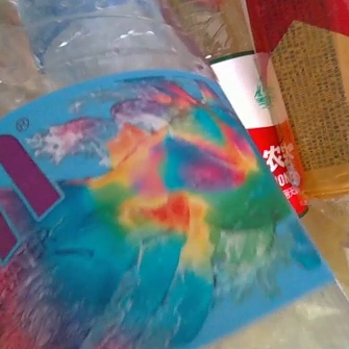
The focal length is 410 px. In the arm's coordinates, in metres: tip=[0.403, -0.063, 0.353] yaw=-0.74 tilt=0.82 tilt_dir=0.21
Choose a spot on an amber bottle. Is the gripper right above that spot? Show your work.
Amber bottle: pixel (344, 65)
Spot straight below the gripper: (183, 311)
Error right in the image ≈ 0.087 m
Error up in the image ≈ 0.087 m
Image right, in the arm's axes = (cos(yaw), sin(yaw)) = (cos(-0.74), sin(-0.74)) = (0.738, -0.674)
Image up, in the arm's axes = (-sin(yaw), cos(yaw)) = (0.674, 0.738)
Move = error right × image right + error up × image up = 0.087 × (0.738, -0.674) + 0.087 × (0.674, 0.738) = (0.123, 0.006) m
Target = tip + move = (0.403, -0.063) + (0.123, 0.006) = (0.526, -0.057) m
Length of the move = √(0.123² + 0.006²) = 0.123 m
Lined up (within 0.02 m)? 0.123 ≥ 0.02, so no
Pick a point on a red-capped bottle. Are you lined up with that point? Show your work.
Red-capped bottle: pixel (198, 2)
Spot straight below the gripper: (183, 311)
Error right in the image ≈ 0.059 m
Error up in the image ≈ 0.140 m
Image right, in the arm's axes = (cos(yaw), sin(yaw)) = (cos(-0.74), sin(-0.74)) = (0.738, -0.674)
Image up, in the arm's axes = (-sin(yaw), cos(yaw)) = (0.674, 0.738)
Move = error right × image right + error up × image up = 0.059 × (0.738, -0.674) + 0.140 × (0.674, 0.738) = (0.138, 0.064) m
Target = tip + move = (0.403, -0.063) + (0.138, 0.064) = (0.541, 0.001) m
Length of the move = √(0.138² + 0.064²) = 0.152 m
Lined up (within 0.02 m)? 0.152 ≥ 0.02, so no
